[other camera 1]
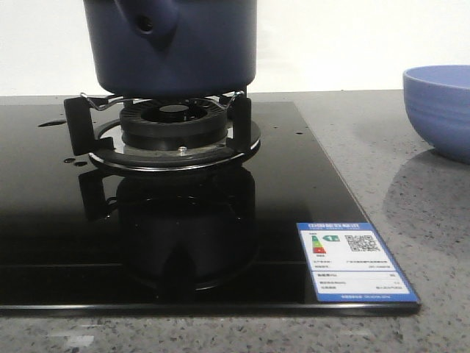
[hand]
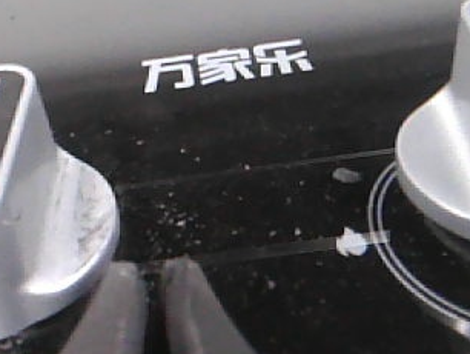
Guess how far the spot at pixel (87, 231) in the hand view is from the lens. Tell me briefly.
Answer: Looks like 14.7 centimetres.
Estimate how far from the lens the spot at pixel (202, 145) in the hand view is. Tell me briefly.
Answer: Roughly 19.3 centimetres.
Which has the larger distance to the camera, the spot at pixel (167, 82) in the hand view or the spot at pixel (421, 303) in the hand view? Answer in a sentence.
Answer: The spot at pixel (167, 82) in the hand view lies farther out.
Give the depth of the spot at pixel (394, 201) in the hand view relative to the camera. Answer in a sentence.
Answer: The depth is 17.5 centimetres.
